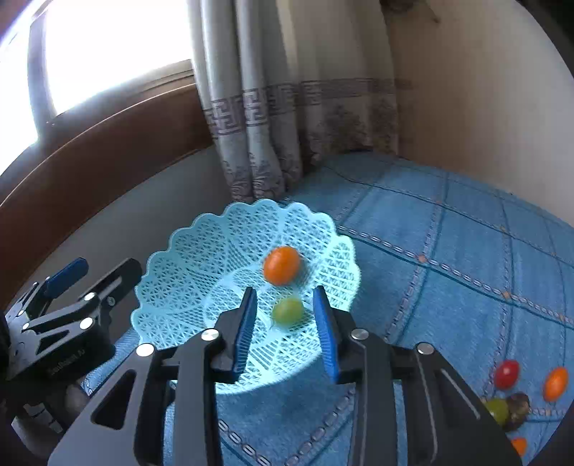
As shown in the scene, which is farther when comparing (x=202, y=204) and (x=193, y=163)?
(x=202, y=204)

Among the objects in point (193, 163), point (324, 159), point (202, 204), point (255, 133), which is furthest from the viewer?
point (324, 159)

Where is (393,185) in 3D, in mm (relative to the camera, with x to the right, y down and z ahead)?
(185, -87, 340)

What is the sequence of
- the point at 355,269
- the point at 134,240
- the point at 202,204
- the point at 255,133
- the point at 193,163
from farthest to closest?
the point at 202,204 > the point at 193,163 > the point at 134,240 > the point at 255,133 > the point at 355,269

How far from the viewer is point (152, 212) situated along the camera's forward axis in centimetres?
30.2

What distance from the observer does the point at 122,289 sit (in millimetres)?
103

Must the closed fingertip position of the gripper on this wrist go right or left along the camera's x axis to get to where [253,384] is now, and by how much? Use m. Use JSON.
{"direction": "left", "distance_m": 0.022}

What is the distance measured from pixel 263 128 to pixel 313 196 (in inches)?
5.21

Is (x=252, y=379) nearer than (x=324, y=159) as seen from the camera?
Yes

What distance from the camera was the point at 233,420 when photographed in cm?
13.4

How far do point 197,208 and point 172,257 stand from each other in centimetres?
14.0

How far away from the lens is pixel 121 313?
27.8 centimetres

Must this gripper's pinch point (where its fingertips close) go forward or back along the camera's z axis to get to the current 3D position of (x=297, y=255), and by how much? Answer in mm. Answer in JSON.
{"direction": "forward", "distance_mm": 102}

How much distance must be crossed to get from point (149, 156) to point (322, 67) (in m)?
0.407

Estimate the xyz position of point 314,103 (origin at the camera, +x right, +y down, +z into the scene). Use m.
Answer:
(0.054, -0.247, 0.353)

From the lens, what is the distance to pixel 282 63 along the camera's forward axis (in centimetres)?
25.8

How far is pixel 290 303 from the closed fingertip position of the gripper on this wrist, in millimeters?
67

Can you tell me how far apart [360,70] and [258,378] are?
607mm

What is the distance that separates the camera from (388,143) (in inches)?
25.09

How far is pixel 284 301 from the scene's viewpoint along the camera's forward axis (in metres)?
0.194

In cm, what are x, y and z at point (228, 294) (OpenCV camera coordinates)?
(-6.3, 6.5, 23.5)

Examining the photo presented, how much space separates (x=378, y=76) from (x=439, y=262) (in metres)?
0.589

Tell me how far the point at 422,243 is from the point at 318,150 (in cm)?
27.2

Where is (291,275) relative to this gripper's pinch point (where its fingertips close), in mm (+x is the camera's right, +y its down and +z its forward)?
(5, 3, 95)

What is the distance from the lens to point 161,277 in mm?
221

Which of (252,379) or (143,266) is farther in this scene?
(143,266)

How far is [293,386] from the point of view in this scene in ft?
0.506
